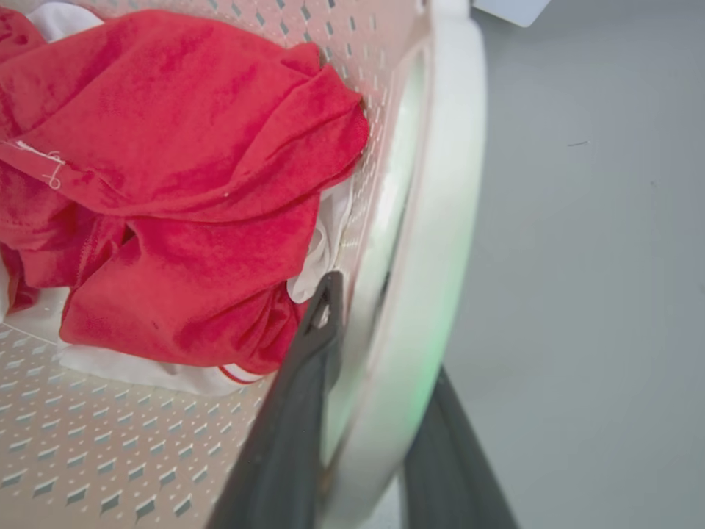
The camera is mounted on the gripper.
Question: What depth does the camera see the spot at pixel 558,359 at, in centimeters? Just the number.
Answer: 29.6

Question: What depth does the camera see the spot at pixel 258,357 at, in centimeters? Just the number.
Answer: 19.1

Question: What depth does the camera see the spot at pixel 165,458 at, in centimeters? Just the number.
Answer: 16.1

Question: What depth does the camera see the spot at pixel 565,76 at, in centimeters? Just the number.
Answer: 30.0

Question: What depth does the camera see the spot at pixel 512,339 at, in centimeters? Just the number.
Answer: 30.0

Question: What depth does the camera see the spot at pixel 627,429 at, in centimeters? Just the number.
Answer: 29.0

